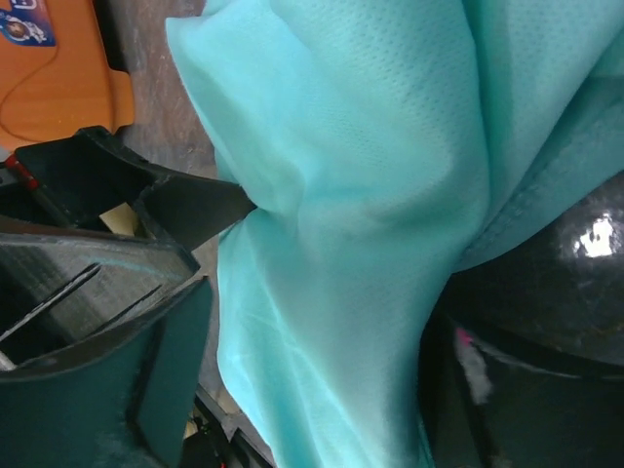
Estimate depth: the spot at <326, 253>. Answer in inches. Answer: Approximately 4.5 in
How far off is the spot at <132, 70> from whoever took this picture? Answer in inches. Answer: Approximately 15.9 in
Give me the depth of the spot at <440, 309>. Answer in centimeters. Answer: Approximately 10.9 cm
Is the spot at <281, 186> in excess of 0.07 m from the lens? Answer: Yes
